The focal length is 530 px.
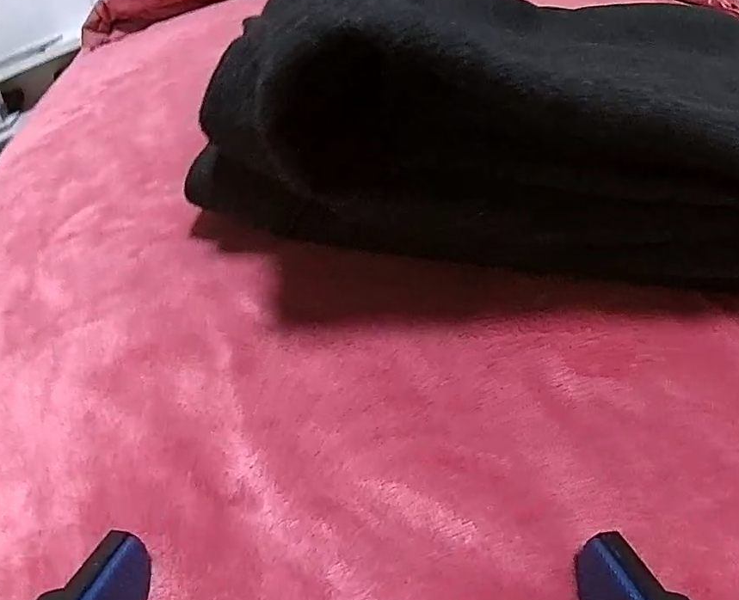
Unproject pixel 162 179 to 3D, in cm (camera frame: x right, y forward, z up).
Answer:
(-10.5, 25.1, 6.4)

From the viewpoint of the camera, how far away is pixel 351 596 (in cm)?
9.8

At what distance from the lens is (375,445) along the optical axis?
0.127m

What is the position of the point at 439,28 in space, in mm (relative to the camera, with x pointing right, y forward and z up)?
(15, 100, 58)

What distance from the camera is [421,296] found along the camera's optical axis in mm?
166

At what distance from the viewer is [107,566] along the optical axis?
0.284ft

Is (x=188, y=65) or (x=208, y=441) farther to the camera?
(x=188, y=65)

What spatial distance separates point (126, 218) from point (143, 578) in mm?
174

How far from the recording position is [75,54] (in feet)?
4.449

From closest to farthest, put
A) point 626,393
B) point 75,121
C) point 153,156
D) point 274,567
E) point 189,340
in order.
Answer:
point 274,567 → point 626,393 → point 189,340 → point 153,156 → point 75,121

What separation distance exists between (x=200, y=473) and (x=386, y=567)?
5.5cm

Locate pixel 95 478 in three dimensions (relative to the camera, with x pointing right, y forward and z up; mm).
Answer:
(-76, 126, -47)

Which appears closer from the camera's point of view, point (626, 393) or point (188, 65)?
point (626, 393)

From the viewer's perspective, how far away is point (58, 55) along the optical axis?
3.942 feet

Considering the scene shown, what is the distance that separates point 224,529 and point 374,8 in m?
0.122

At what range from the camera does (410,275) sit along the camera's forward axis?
0.174 meters

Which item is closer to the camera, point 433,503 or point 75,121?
point 433,503

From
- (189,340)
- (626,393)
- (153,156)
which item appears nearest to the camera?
(626,393)

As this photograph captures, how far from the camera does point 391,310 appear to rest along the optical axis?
0.163 m

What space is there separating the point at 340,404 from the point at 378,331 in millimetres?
28

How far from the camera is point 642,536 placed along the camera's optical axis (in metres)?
0.101

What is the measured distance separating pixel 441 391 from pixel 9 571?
5.10 inches

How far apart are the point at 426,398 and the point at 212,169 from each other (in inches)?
4.64
